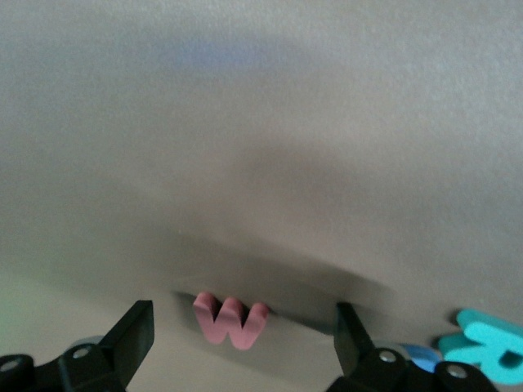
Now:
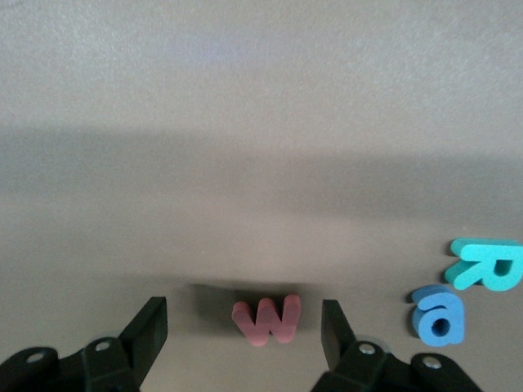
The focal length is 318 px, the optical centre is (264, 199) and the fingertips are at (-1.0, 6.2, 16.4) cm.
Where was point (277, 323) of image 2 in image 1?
[237, 328]
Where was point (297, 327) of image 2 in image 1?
[259, 337]
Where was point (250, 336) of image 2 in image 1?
[206, 332]
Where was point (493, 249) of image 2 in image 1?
[506, 337]
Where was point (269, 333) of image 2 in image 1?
[226, 335]
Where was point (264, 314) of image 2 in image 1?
[227, 314]
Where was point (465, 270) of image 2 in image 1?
[464, 347]
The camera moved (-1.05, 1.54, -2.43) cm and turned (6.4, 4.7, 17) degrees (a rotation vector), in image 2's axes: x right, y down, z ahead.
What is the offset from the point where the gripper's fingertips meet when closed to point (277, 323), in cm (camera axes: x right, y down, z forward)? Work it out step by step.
In image 1: (237, 328)
Lens distortion: small
Without the rotation = (237, 328) rotated by (-6.4, -4.7, -17) degrees = (256, 378)
Disparity in y = 378 - 323 = 55 px
Pixels from centre = 378 - 199 = 179 px
Depth = (focal length * move down - pixels from centre * move ahead) / disparity = (318 * 1.54 - 179 * (-2.43)) / 55 = (489.72 - (-434.97)) / 55 = 924.69 / 55 = 16.8 cm
Right of the camera = (x - centre x) * depth / focal length = (277 - 264) * 16.8 / 318 = 0.7 cm
Down from the camera = (y - centre y) * depth / focal length = (323 - 199) * 16.8 / 318 = 6.6 cm
Offset = (right, down, depth) - fingertips = (0.7, 6.6, 16.8) - (-1.0, 6.2, 16.4) = (1.7, 0.4, 0.4) cm
If I closed now, would that point be between the fingertips? yes
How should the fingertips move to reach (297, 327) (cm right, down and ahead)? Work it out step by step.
In image 1: (259, 337)
Lens distortion: small
Without the rotation = (259, 337) rotated by (-6.4, -4.7, -17) degrees = (281, 380)
Disparity in y = 380 - 327 = 53 px
Pixels from centre = 380 - 199 = 181 px
Depth = (focal length * move down - pixels from centre * move ahead) / disparity = (318 * 1.54 - 181 * (-2.43)) / 53 = (489.72 - (-439.83)) / 53 = 929.55 / 53 = 17.5 cm
Right of the camera = (x - centre x) * depth / focal length = (297 - 264) * 17.5 / 318 = 1.8 cm
Down from the camera = (y - centre y) * depth / focal length = (327 - 199) * 17.5 / 318 = 7.0 cm
Offset = (right, down, depth) - fingertips = (1.8, 7.0, 17.5) - (-1.0, 6.2, 16.4) = (2.8, 0.8, 1.1) cm
If I closed now, would that point be between the fingertips? maybe
